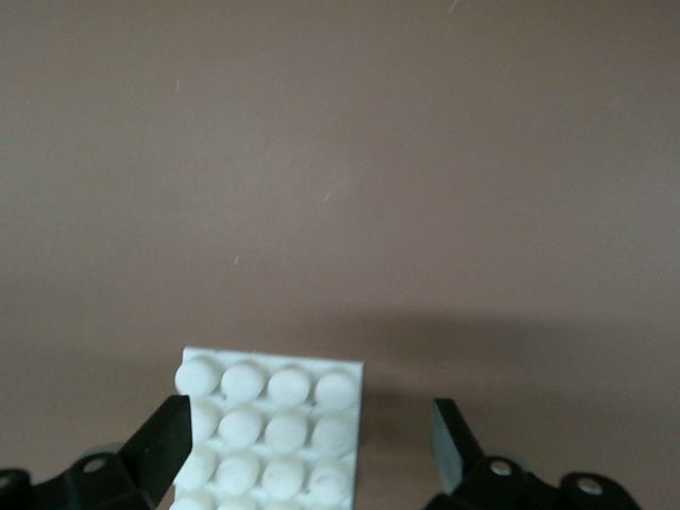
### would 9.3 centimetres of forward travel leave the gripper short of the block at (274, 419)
nope

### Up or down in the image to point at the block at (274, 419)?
down

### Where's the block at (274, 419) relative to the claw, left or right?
left

